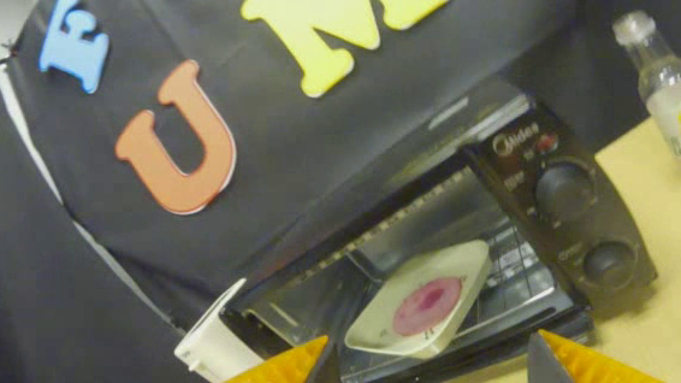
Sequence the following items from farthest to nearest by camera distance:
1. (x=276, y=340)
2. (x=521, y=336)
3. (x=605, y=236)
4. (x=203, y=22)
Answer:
(x=203, y=22), (x=276, y=340), (x=521, y=336), (x=605, y=236)

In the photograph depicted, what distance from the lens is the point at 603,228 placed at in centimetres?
21.3

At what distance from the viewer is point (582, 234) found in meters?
0.218

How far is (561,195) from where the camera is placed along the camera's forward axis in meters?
0.206

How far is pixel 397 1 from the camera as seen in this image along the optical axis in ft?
2.082

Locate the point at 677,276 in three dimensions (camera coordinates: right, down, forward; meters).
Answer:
(0.262, 0.080, 0.215)

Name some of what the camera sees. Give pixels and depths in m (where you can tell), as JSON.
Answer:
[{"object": "bottle", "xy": [679, 106], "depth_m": 0.235}, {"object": "oven", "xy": [495, 231]}, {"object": "plate", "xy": [421, 313], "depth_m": 0.338}]

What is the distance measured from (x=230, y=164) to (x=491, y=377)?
0.674 metres

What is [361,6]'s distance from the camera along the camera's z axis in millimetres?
658

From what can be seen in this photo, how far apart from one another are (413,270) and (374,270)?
0.111m

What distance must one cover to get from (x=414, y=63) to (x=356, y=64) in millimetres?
108

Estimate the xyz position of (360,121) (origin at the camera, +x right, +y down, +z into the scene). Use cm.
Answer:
(3.4, -14.8, 71.3)

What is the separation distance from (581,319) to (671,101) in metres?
0.232

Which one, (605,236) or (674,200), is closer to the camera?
(605,236)

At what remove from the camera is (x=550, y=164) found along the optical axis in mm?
208

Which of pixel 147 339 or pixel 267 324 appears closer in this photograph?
pixel 267 324

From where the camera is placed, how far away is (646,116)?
543mm

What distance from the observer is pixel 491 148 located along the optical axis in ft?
0.718
